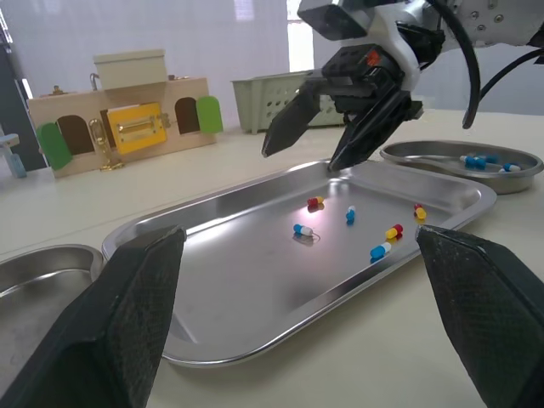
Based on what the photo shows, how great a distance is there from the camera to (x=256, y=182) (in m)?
0.388

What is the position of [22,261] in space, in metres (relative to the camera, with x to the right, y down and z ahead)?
(-0.212, 0.047, 0.274)

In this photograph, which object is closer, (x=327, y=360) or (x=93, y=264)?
(x=327, y=360)

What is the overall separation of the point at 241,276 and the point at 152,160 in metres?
0.486

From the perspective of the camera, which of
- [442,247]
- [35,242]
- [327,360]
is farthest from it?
[35,242]

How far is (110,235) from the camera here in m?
0.289

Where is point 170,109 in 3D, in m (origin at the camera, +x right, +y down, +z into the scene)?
(-0.217, -0.194, 0.677)

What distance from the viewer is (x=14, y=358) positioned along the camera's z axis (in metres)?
0.202

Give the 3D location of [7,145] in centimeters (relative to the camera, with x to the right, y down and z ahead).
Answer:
(-51.9, -11.3, 63.1)

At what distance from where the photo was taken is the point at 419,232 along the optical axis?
0.338 ft

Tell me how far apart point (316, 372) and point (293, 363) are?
1.3cm

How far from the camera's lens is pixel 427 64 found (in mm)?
271

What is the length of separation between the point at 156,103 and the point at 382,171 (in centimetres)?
47.8

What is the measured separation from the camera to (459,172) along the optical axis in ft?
1.122

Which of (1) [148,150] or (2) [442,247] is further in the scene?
(1) [148,150]

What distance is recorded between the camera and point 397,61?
239 millimetres

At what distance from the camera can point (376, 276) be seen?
0.207 metres

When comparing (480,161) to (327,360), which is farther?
(480,161)

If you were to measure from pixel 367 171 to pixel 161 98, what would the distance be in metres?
0.461

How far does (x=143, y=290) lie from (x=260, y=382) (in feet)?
0.390

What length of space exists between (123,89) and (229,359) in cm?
60.5

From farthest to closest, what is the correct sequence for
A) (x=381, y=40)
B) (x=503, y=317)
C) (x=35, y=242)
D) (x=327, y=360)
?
(x=35, y=242), (x=381, y=40), (x=327, y=360), (x=503, y=317)

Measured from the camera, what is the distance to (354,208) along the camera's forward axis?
34.2 centimetres
